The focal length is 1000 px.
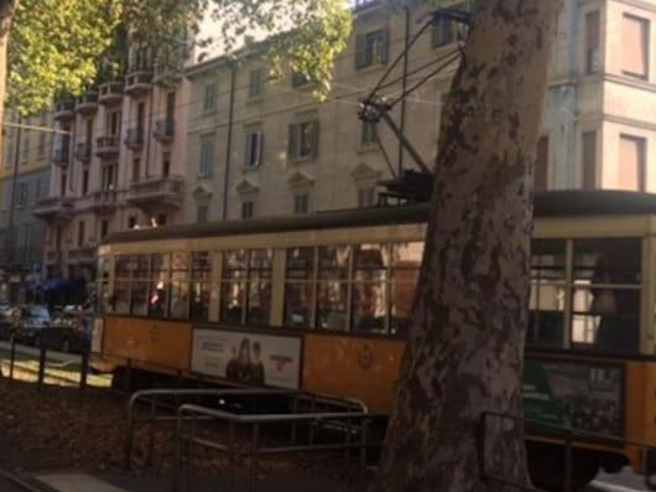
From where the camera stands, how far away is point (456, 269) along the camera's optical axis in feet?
24.8

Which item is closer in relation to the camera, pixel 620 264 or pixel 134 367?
pixel 620 264

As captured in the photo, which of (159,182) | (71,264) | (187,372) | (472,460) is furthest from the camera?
(71,264)

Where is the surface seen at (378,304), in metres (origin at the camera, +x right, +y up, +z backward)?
(0.62, -0.72, -12.47)

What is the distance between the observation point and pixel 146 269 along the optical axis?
17.7 meters

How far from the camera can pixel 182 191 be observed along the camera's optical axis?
48455 mm

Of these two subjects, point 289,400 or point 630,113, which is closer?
point 289,400

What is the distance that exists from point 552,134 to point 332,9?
30.8 ft

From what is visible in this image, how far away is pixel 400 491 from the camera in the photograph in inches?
297

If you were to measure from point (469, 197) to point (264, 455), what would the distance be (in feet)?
16.7

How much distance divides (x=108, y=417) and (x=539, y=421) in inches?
232

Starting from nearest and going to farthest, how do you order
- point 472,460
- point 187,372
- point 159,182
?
point 472,460 < point 187,372 < point 159,182

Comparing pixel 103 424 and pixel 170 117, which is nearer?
pixel 103 424

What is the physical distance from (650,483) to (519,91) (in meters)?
4.56

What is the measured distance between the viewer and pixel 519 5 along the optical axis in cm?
767

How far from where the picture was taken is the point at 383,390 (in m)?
12.1

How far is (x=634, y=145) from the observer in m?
30.3

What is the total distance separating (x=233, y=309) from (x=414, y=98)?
21.7 m

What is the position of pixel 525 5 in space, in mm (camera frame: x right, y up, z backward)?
(1509, 1837, -7660)

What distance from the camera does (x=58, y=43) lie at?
3073 cm

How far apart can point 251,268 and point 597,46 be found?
62.0 feet

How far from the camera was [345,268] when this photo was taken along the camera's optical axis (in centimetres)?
1303

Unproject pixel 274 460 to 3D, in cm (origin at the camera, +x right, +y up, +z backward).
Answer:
(-60, -237, -1118)
